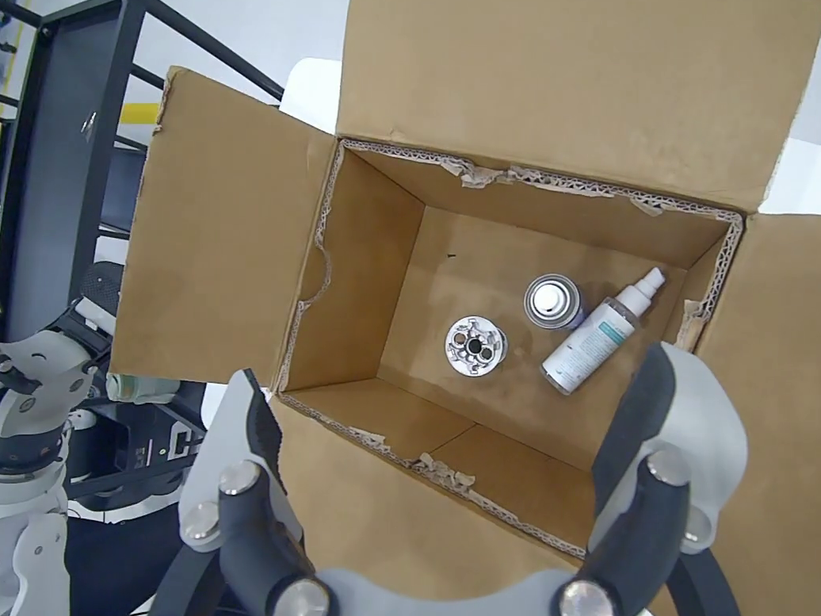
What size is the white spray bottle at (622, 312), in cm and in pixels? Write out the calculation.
Real size ≈ 14.4 cm
Opposite edges: (551, 384), (662, 273)
Apparent size = √((662 − 551)² + (384 − 273)²) = 157 px
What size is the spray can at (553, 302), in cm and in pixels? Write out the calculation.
Real size ≈ 5.0 cm
Opposite edges: (524, 302), (582, 302)
Apparent size = 582 − 524 = 58 px
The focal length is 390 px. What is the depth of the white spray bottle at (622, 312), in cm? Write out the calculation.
Depth = focal length × real size / apparent size = 390 × 14.4 / 157 = 35.8 cm
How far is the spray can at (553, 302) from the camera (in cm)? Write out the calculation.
Depth = focal length × real size / apparent size = 390 × 5.0 / 58 = 33.6 cm
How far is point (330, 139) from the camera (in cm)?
32.4
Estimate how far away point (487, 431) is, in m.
0.411
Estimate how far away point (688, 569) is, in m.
0.073
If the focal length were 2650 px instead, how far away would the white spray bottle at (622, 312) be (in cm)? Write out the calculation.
Depth = focal length × real size / apparent size = 2650 × 14.4 / 157 = 243.1 cm
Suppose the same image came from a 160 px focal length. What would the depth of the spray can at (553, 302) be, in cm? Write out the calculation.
Depth = focal length × real size / apparent size = 160 × 5.0 / 58 = 13.8 cm
